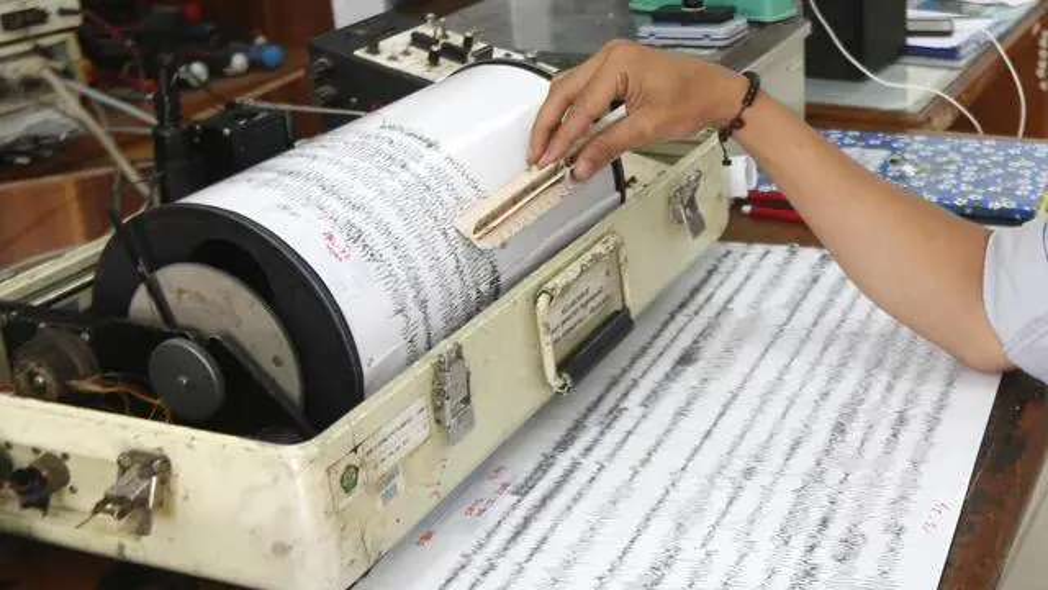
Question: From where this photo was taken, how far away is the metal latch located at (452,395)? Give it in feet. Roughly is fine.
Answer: 4 feet.

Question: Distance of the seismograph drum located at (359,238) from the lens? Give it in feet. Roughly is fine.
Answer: 4 feet.

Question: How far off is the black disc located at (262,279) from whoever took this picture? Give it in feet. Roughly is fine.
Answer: 4 feet.

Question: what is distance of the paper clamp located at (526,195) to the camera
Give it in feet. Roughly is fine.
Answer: 5 feet.

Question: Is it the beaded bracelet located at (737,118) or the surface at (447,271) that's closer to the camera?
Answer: The surface at (447,271).

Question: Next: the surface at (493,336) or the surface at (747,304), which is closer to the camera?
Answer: The surface at (493,336).

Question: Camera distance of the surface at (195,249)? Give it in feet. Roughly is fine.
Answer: 4 feet.

